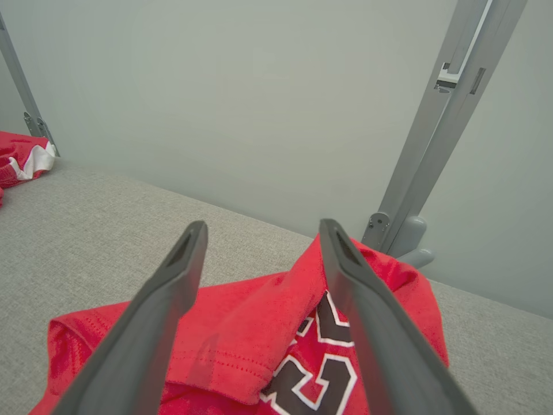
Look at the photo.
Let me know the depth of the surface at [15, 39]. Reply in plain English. Somewhere near 0.65 m.
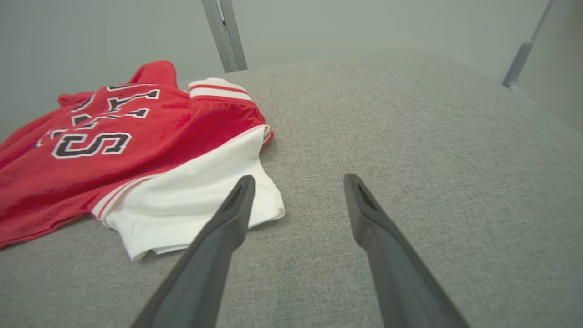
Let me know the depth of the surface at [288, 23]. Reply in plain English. Somewhere near 0.64 m.
